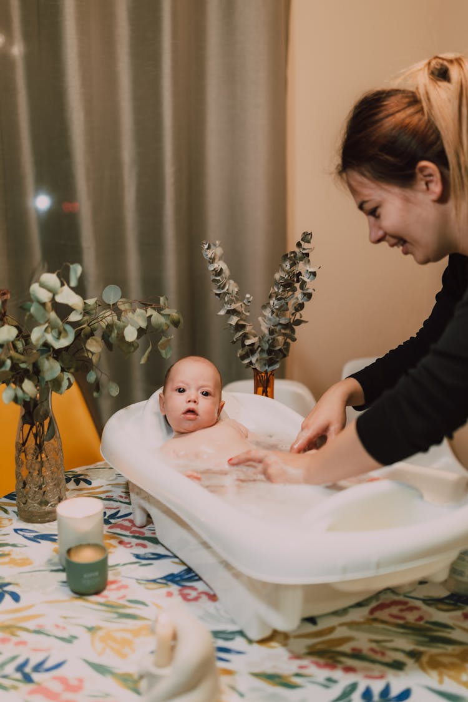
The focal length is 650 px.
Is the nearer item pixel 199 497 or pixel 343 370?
pixel 199 497

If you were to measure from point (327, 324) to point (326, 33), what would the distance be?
92 centimetres

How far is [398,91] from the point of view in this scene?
1018 mm

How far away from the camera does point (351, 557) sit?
2.56 ft

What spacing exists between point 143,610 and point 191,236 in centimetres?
121

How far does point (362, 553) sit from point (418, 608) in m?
0.25

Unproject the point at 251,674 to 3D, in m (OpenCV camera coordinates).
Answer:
(0.02, 0.41, 0.82)

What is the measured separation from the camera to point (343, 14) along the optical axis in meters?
2.05

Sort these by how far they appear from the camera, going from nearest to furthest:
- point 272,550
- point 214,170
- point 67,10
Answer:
1. point 272,550
2. point 67,10
3. point 214,170

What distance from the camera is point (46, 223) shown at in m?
1.69

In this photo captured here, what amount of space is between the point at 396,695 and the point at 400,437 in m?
0.31

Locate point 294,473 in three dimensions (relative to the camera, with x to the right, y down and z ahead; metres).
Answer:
(0.10, 0.20, 1.05)

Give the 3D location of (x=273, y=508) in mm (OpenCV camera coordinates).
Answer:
(60, 242, 1004)

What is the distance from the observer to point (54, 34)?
1610mm

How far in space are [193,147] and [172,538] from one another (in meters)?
1.21

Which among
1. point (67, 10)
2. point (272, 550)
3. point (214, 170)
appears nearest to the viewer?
point (272, 550)

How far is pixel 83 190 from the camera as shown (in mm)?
1669

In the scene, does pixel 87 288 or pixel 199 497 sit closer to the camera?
pixel 199 497

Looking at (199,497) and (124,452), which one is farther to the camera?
(124,452)

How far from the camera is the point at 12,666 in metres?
0.84

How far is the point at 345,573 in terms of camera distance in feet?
2.57

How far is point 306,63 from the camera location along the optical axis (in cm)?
204

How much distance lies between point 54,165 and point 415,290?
1284 millimetres
